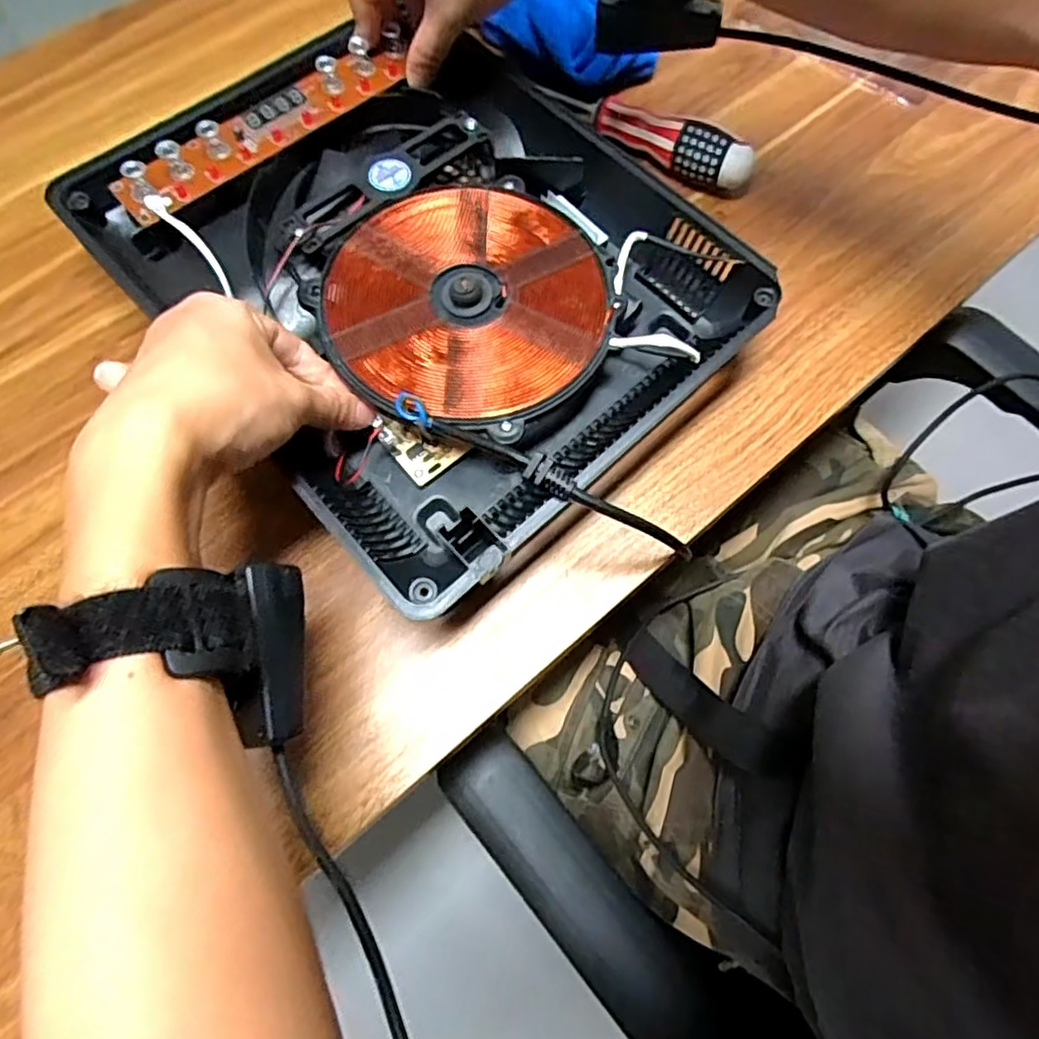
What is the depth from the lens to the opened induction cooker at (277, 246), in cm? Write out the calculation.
Opposite edges: (162, 122), (546, 549)
Actual span across the view ≈ 33.7 cm
Span in pixels = √((546 − 162)² + (549 − 122)²) = 574 px
Focal length ≈ 660 px
Depth = focal length × actual span / span in pixels = 660 × 33.7 / 574 = 38.7 cm
